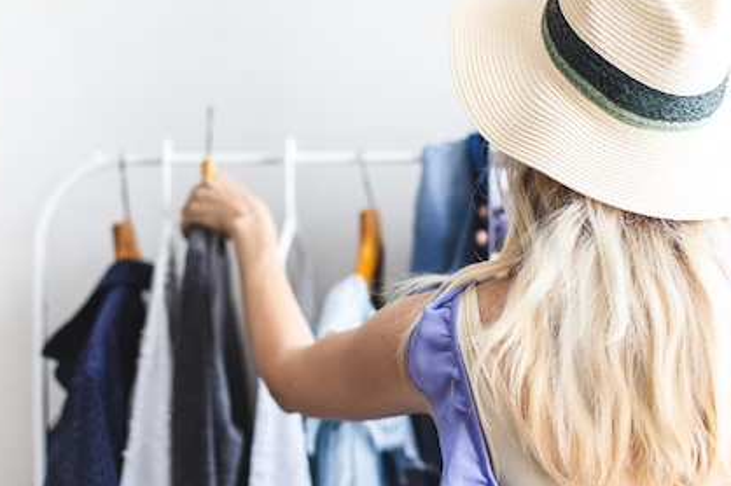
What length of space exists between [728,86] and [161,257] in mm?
778

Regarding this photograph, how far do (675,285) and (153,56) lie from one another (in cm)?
115

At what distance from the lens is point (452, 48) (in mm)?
928

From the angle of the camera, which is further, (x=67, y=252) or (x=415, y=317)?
(x=67, y=252)

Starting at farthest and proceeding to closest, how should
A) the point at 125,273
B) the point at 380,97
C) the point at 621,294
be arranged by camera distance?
the point at 380,97 > the point at 125,273 > the point at 621,294

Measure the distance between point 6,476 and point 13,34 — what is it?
2.52 ft

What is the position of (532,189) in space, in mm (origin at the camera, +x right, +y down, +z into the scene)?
(148, -47, 865)

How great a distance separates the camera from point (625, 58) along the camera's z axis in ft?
2.54

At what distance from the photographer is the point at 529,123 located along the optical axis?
84cm

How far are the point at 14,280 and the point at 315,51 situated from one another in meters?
0.66

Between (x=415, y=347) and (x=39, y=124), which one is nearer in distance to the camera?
(x=415, y=347)

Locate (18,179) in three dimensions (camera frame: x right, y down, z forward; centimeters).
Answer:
(-59, -11, 171)

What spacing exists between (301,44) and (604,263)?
3.34ft

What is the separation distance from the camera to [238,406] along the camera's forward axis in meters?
1.37

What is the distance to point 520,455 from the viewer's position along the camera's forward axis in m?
0.83

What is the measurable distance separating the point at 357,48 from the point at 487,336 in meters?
0.98

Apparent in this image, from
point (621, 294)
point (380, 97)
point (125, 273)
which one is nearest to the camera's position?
point (621, 294)

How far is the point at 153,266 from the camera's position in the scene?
1.46 m

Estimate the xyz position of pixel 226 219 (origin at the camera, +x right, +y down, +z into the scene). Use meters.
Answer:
(-0.18, -0.03, 1.29)

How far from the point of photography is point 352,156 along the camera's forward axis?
57.5 inches

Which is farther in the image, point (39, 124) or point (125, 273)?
point (39, 124)

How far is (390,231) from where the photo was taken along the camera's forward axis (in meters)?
1.70

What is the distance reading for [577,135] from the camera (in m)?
0.81
